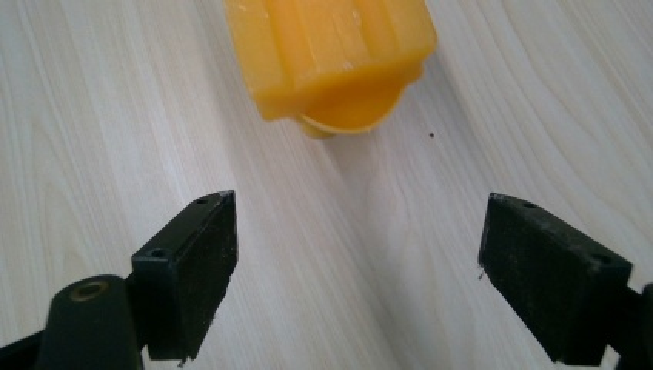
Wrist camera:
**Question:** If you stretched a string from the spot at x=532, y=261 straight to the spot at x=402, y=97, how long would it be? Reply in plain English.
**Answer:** Best guess: 14.1 cm.

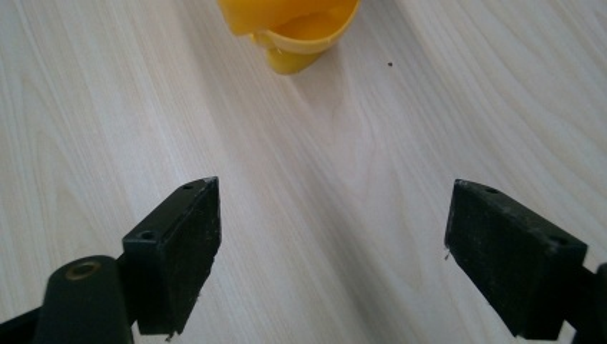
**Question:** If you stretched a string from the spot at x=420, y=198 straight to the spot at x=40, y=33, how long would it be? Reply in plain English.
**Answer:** Best guess: 27.3 cm.

